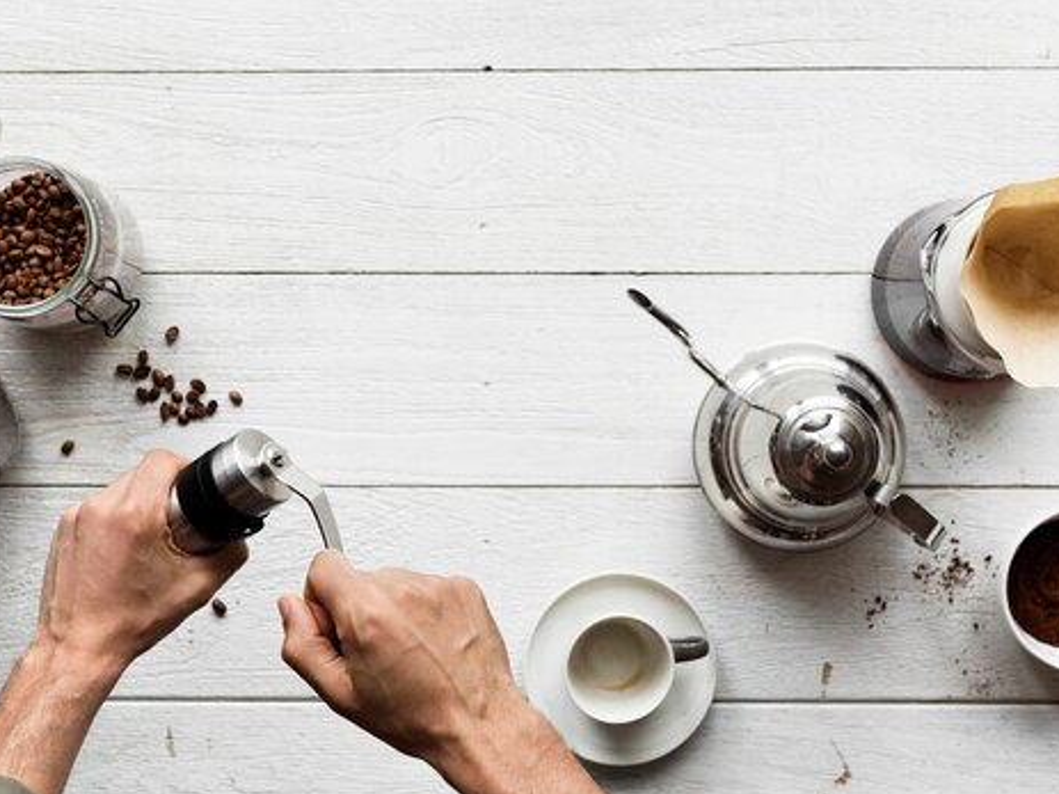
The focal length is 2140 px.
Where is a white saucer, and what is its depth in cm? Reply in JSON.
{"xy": [582, 618], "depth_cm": 150.0}
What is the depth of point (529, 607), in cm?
151.9
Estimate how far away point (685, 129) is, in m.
1.528
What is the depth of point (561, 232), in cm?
152.7
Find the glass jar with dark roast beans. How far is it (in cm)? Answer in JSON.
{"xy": [17, 225], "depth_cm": 148.0}
